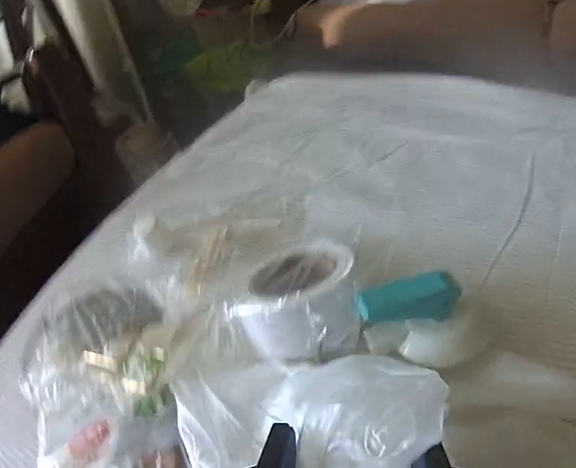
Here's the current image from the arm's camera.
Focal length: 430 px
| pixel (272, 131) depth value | 42.3 centimeters. |
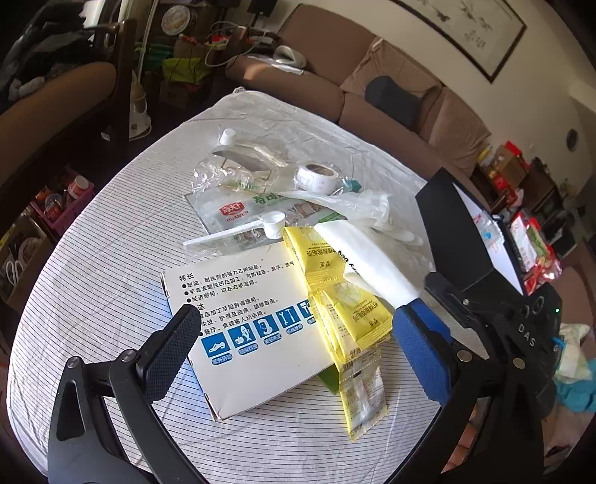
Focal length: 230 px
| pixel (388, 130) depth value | 103.5 centimeters. |
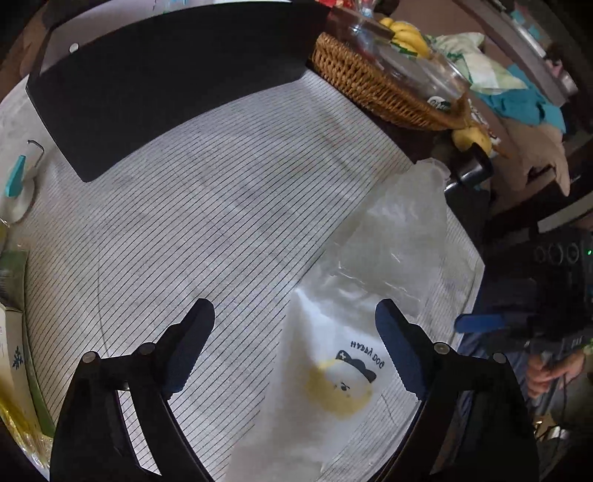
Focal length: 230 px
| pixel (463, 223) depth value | 27.4 centimeters. |
